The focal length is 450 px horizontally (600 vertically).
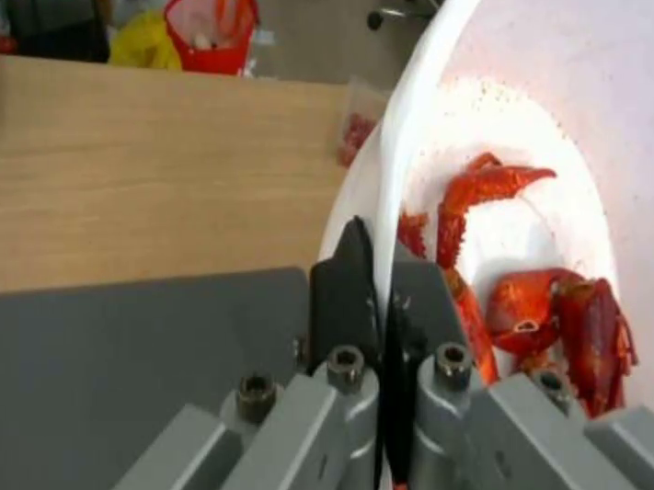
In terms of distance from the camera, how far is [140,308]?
1.662 feet

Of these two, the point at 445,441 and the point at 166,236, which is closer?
the point at 445,441

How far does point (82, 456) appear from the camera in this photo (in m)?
0.430

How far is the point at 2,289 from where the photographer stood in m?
0.469

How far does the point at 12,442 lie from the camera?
417mm

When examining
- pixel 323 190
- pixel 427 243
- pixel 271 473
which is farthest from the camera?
pixel 323 190

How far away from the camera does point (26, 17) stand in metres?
0.778

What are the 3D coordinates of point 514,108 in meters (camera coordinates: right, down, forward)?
(0.091, -0.050, 0.217)

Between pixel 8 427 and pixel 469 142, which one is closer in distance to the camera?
pixel 469 142

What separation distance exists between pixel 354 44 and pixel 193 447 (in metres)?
2.192

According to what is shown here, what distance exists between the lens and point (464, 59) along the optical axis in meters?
0.197

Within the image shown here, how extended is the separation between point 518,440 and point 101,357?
48.6cm

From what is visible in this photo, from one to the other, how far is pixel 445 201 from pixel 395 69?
206.7cm

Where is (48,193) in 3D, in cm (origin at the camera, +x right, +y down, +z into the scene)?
(-33.0, -4.6, 52.6)

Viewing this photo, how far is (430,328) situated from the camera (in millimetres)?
105

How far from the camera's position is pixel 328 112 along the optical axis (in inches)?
29.09

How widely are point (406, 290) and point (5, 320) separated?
493mm

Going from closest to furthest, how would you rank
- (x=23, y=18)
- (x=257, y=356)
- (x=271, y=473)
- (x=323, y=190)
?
1. (x=271, y=473)
2. (x=257, y=356)
3. (x=323, y=190)
4. (x=23, y=18)

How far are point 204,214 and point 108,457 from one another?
245 millimetres

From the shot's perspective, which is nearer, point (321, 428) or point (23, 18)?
point (321, 428)

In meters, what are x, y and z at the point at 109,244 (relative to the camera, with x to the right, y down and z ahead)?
(-0.257, -0.001, 0.526)

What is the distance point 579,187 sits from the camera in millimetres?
229

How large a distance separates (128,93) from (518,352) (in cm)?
58.7
